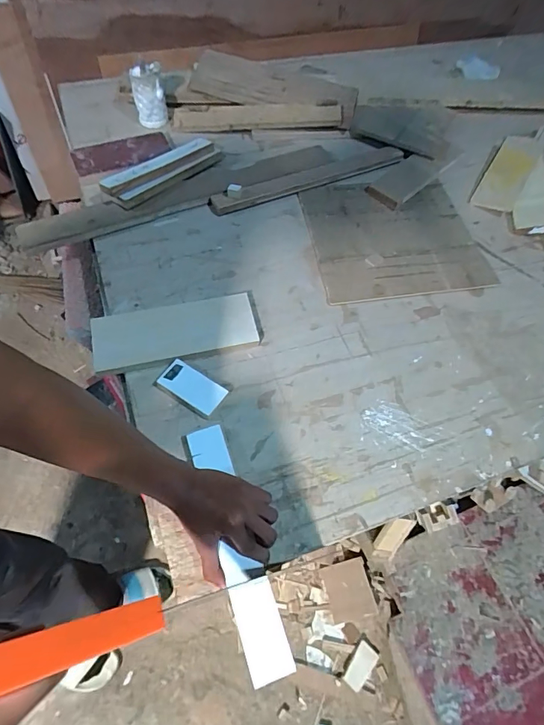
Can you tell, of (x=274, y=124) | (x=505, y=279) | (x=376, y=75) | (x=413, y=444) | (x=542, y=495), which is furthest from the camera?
(x=542, y=495)

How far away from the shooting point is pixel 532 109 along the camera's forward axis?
3.328 feet

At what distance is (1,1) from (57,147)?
385 mm

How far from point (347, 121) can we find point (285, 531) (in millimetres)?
855

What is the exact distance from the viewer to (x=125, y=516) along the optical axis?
3.994 feet

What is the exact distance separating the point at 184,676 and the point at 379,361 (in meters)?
0.906

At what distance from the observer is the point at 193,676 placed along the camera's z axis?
101.2 centimetres

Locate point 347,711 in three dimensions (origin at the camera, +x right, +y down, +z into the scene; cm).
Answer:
(17.3, 80.7, 97.9)

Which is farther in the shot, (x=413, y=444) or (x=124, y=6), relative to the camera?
(x=124, y=6)

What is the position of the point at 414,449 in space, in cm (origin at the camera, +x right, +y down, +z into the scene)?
(20.3, 12.4, 60.4)

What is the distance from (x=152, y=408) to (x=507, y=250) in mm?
715

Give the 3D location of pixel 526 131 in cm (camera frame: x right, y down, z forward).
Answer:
(58.8, -53.3, 98.0)

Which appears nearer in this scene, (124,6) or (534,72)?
(534,72)

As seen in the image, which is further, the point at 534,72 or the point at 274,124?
the point at 534,72

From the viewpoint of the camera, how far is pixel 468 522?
1.123 metres

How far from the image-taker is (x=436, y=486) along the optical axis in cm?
58.0

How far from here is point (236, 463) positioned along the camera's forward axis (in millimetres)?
580

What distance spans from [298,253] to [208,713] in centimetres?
104.6

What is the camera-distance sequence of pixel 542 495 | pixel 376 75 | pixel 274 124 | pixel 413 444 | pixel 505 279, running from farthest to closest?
pixel 542 495, pixel 376 75, pixel 274 124, pixel 505 279, pixel 413 444

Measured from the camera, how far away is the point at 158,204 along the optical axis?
2.552 ft

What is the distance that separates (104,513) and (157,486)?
89.1cm

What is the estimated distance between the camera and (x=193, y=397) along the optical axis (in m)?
0.605

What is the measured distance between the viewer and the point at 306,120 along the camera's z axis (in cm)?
90.3
